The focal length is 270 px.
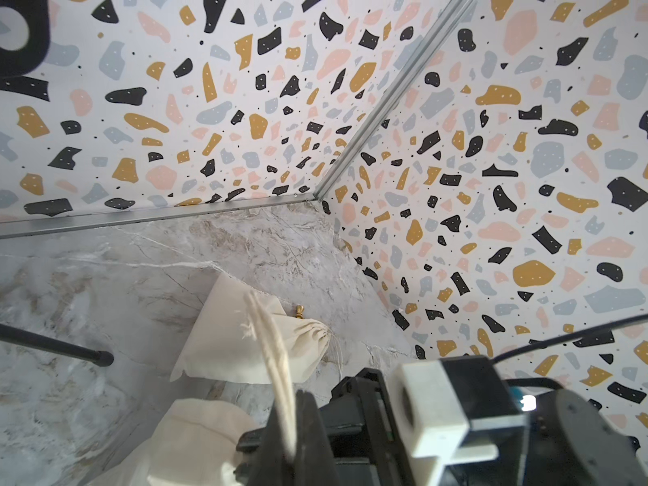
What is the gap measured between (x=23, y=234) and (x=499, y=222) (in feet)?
2.887

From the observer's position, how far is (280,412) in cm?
7.6

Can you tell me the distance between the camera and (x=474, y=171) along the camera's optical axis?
0.658 m

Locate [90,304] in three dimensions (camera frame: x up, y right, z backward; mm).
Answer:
(-86, -346, -366)

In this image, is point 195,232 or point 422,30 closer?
point 195,232

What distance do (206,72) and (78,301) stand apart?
0.372m

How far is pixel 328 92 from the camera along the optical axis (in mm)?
600

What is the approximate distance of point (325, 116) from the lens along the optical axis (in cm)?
65.8

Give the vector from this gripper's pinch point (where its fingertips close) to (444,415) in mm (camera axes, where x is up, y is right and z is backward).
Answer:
(-13, 59, -24)

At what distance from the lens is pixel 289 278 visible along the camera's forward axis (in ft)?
2.035

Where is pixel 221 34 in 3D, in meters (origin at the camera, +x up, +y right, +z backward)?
(0.274, -0.147, -0.381)

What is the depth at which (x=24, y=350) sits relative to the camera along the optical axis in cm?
29.9

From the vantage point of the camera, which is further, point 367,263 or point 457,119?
point 367,263

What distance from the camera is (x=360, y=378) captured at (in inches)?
7.85

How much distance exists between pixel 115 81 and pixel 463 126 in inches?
26.18

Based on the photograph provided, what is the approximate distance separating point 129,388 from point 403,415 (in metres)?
0.383

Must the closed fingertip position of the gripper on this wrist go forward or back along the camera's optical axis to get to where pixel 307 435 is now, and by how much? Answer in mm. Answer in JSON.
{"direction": "back", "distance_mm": 24}

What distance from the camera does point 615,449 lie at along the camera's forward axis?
0.170 meters

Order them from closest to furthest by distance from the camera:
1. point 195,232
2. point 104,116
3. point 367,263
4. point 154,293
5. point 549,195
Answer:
point 104,116, point 154,293, point 195,232, point 549,195, point 367,263

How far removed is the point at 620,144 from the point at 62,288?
920mm

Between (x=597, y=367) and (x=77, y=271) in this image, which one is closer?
(x=77, y=271)

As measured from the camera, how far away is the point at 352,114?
0.713 m

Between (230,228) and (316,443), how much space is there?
1.905ft

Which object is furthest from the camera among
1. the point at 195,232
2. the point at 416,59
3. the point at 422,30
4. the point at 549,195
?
the point at 416,59

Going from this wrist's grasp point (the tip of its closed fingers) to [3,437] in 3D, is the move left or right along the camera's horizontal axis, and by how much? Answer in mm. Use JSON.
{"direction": "left", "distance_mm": 341}

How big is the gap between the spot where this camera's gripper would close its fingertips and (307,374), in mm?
412

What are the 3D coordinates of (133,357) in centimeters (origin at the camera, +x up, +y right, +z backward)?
(-15.6, -27.7, -36.3)
